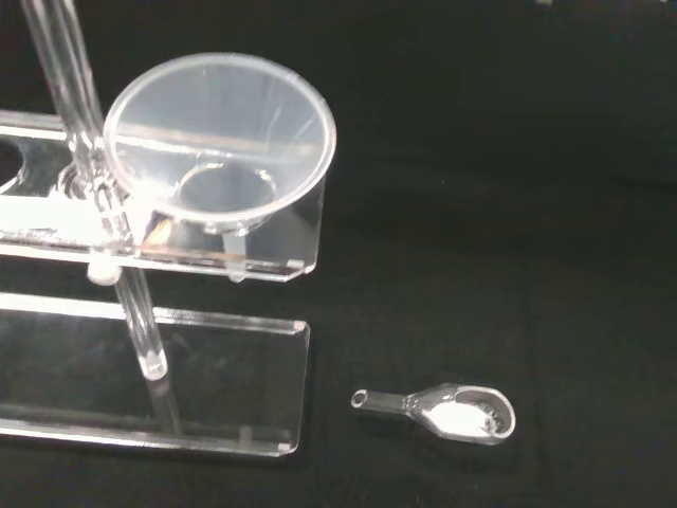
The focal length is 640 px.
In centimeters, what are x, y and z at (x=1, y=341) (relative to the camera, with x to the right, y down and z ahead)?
(-22.7, 5.8, 43.5)

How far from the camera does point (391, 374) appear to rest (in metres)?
0.45

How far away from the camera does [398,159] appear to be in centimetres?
58.4

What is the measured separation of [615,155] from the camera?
0.62 meters

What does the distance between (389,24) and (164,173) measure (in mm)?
499

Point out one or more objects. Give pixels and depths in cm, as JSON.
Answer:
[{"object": "funnel", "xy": [220, 144], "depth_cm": 30.0}]

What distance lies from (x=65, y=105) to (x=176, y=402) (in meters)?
0.23

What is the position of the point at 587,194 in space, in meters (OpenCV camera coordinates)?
(0.219, -0.055, 0.580)

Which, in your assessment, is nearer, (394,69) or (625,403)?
(625,403)

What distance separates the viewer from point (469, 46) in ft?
2.31

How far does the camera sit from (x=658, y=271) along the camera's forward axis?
20.98 inches

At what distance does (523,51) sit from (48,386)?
0.57 metres

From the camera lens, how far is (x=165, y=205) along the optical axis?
245mm

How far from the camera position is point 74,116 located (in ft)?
0.85

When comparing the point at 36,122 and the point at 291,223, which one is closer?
the point at 291,223

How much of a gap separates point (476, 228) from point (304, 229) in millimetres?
292

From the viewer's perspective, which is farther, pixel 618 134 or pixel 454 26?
pixel 454 26

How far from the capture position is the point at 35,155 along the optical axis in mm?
299
